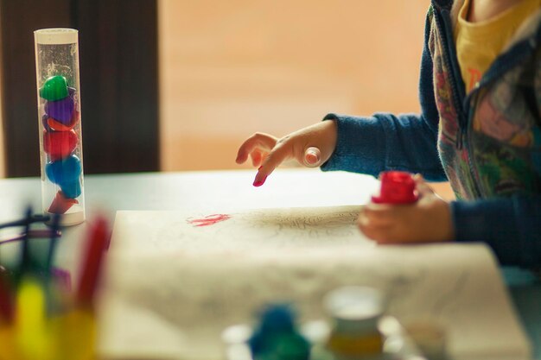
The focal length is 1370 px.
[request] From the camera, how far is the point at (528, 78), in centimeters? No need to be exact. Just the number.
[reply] 129
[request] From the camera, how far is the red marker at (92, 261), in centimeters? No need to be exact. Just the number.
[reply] 105
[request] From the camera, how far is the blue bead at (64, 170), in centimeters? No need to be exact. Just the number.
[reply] 149
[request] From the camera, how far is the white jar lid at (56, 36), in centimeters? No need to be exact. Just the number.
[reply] 150
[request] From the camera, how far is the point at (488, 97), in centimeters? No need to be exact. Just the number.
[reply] 133
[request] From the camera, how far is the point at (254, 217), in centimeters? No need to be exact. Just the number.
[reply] 143
